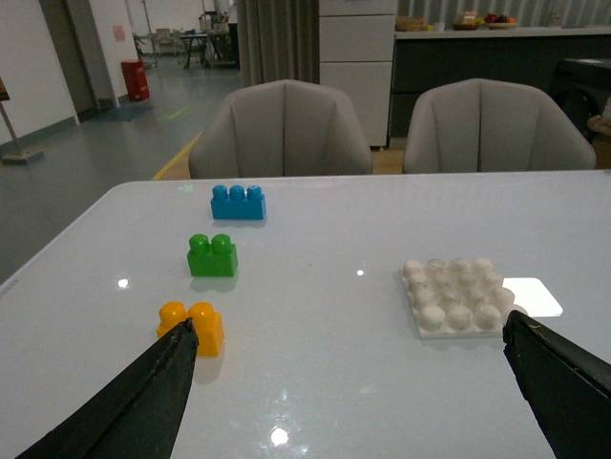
Need to know the nearer one: point x=378, y=286 or point x=481, y=82. Point x=378, y=286
Is it the case that point x=147, y=321 lies farther from the camera than the yellow block seen at x=209, y=336? Yes
How far away does point x=273, y=273 sit from the point where this was shot? Round it. 57cm
depth of point x=356, y=137
Round it. 99cm
